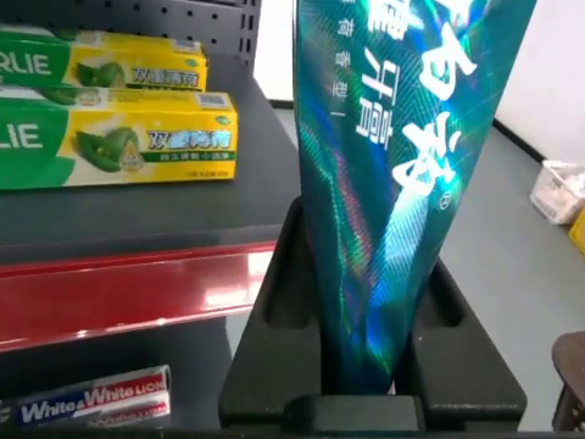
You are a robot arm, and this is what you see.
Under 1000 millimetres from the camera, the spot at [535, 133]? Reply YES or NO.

NO

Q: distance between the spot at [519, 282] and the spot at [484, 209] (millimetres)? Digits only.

471

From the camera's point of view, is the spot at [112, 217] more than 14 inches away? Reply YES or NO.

NO

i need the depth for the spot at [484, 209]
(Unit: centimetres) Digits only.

188.2

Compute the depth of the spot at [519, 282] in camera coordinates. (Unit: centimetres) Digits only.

152.1

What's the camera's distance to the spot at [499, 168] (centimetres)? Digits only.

216.8

